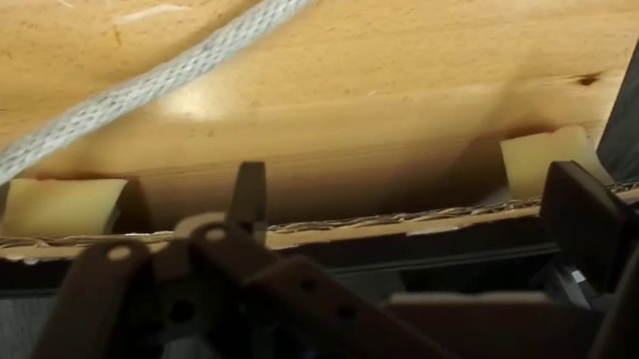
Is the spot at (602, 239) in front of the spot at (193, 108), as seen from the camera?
Yes
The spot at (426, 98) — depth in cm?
Roughly 33.7 centimeters
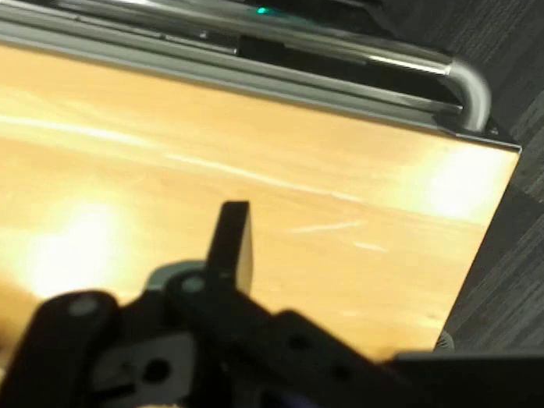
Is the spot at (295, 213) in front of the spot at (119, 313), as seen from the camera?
No
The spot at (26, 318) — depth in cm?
Roughly 56.5 centimeters
